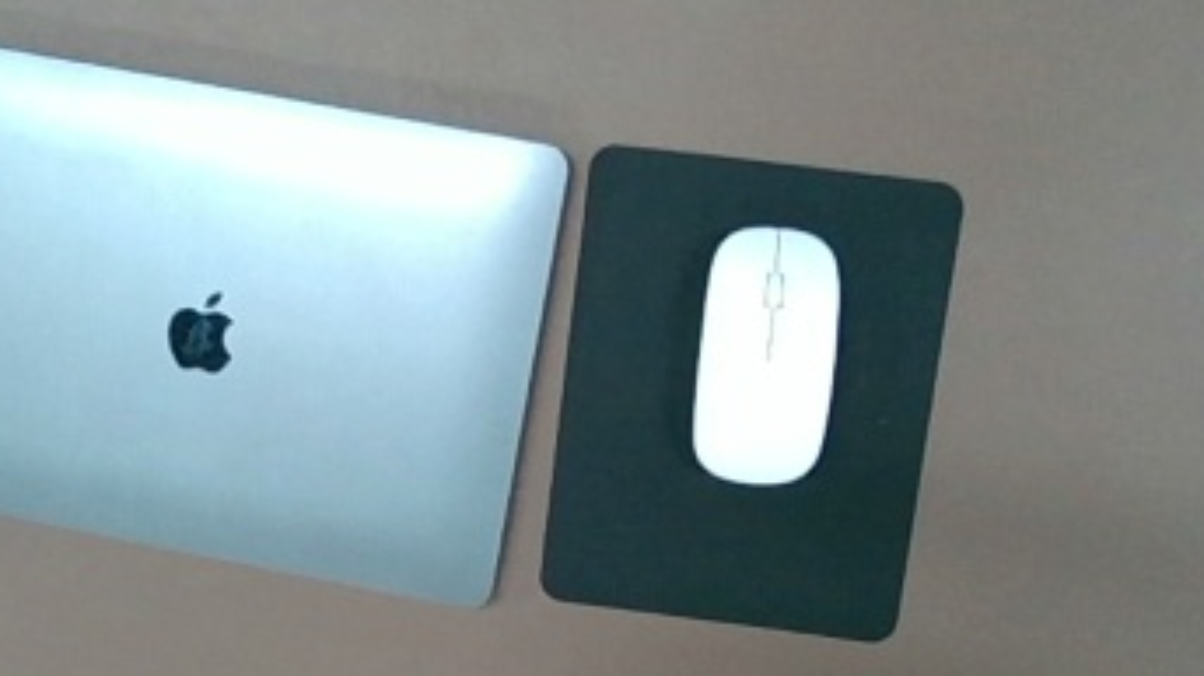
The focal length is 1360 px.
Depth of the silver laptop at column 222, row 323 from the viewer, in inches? around 24.2 in
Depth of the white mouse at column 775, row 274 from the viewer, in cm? around 58.4 cm
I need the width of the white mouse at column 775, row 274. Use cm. around 5.8 cm
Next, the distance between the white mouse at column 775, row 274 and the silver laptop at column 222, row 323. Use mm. around 247 mm
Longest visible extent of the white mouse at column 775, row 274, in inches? around 4.4 in
